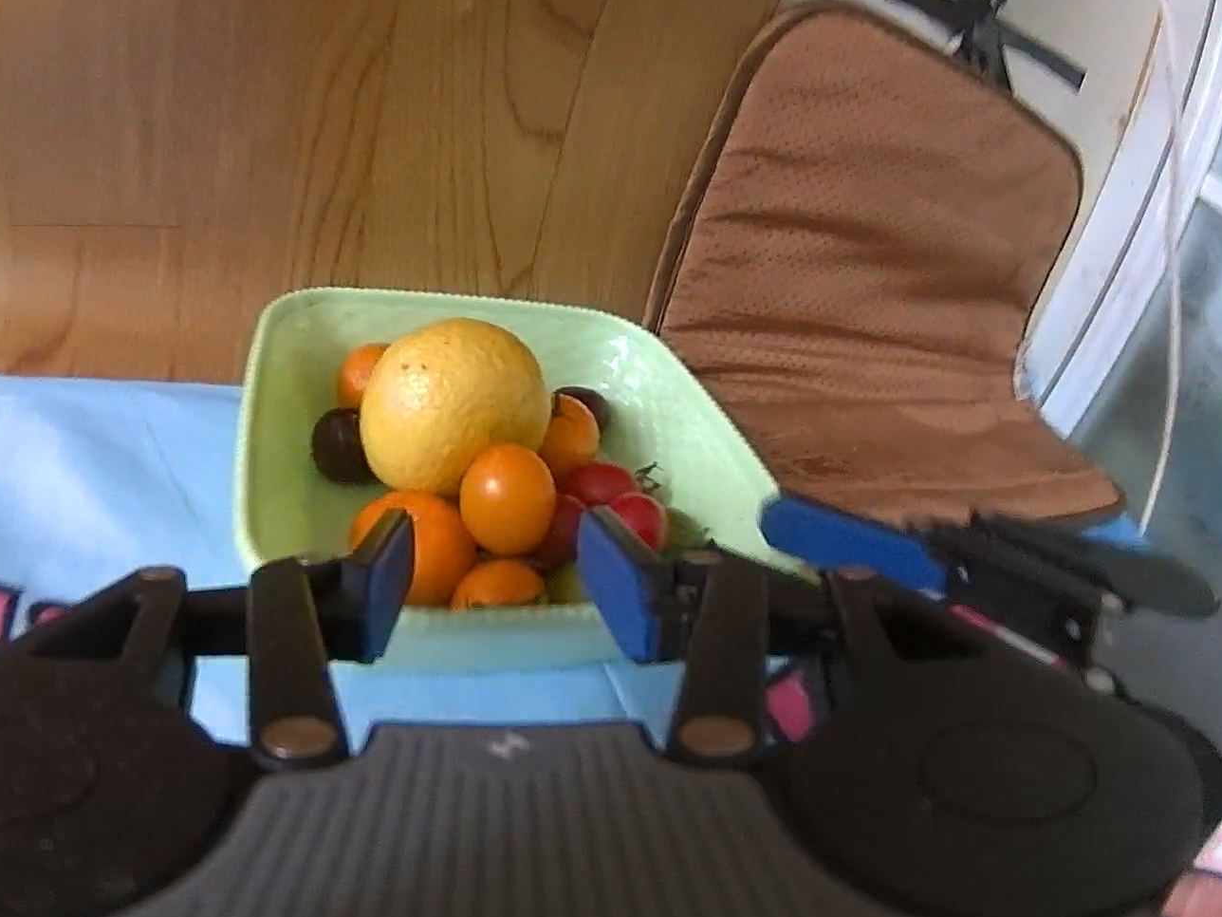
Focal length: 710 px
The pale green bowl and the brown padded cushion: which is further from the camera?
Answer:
brown padded cushion
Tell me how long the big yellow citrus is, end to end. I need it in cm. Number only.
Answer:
6.3
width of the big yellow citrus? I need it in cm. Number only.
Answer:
4.4
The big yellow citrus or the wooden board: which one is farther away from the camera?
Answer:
wooden board
